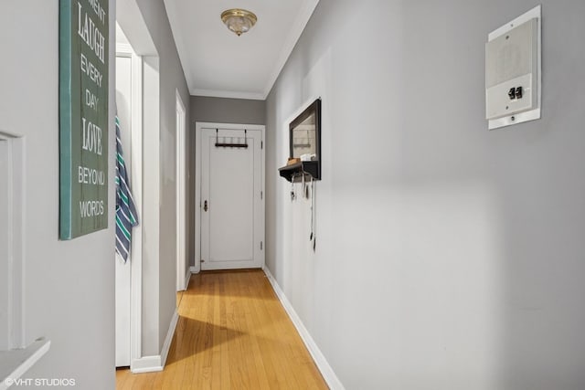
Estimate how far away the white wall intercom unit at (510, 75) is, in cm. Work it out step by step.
Opposite edges: (539, 5), (489, 129)
Real size: about 32.3 cm
Size in the image = sqrt((539 - 489)^2 + (129 - 5)^2) = 134 px
Focal length: about 350 px
Depth = focal length * real size / size in the image = 350 * 32.3 / 134 = 84.4 cm
